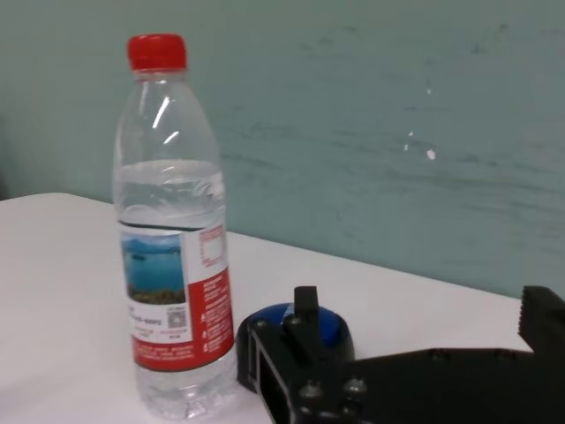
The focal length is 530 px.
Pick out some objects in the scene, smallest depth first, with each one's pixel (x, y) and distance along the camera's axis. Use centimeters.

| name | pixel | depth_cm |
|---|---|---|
| clear plastic water bottle | [169, 203] | 29.3 |
| blue and black object | [333, 339] | 35.6 |

